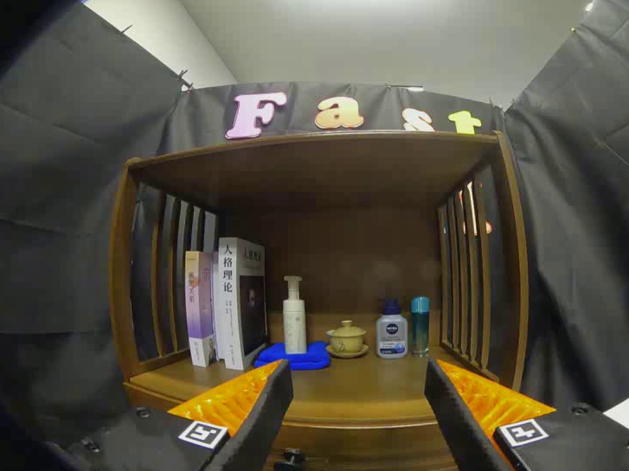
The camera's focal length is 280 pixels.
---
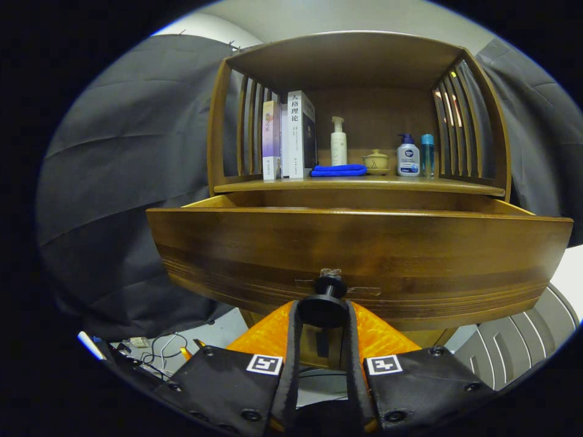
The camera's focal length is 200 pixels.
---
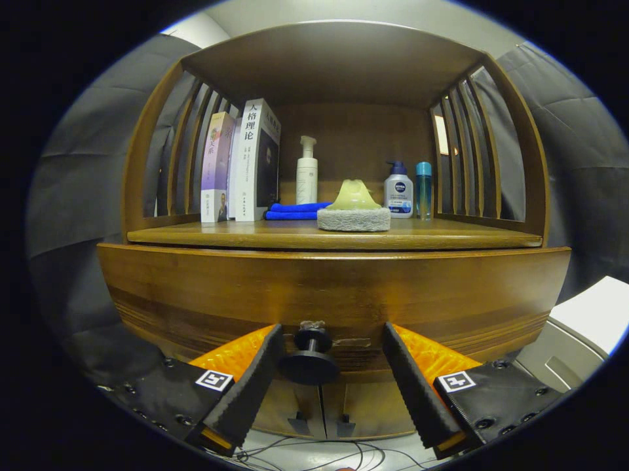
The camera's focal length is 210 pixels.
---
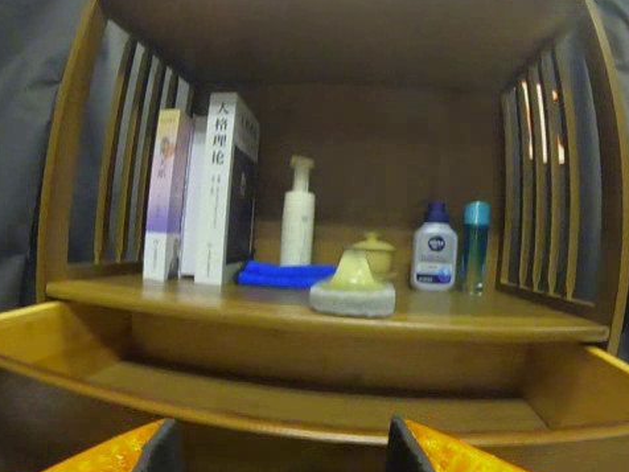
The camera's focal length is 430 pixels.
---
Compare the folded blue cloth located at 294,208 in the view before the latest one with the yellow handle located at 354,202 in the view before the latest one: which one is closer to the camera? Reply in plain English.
The yellow handle, by the look of it.

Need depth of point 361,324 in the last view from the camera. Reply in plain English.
Around 33.4 centimetres.

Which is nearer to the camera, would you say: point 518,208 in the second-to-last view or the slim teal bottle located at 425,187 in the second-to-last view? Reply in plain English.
Point 518,208 in the second-to-last view.

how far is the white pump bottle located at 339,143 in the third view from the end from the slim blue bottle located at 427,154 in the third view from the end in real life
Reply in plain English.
approx 25.2 centimetres

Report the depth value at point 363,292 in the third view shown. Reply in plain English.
It's 14.3 centimetres away.

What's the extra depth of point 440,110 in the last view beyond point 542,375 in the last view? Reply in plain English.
30.2 centimetres behind.

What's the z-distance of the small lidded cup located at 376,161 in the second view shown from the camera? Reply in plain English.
About 48.2 centimetres from the camera.

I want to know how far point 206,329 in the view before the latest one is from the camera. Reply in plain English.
Roughly 16.2 centimetres.

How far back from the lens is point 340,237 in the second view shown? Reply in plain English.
It's roughly 14.0 centimetres from the lens.

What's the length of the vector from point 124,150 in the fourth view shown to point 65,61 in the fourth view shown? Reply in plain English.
Close to 74.8 centimetres.

